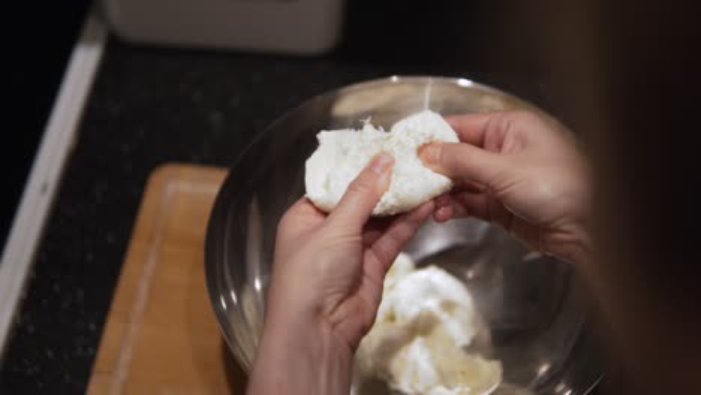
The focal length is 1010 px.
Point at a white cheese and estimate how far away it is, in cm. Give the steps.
Location: (367, 145)
Opposite edges: (306, 175), (457, 139)
Size in the image = √((457 − 306)² + (175 − 139)²) = 155 px
True size ≈ 10.5 cm
Distance from the camera = focal length × true size ÷ size in the image = 1010 × 10.5 ÷ 155 = 68.4 cm
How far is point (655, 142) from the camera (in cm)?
38.0
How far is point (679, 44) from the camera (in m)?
0.367
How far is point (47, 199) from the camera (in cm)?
81.1
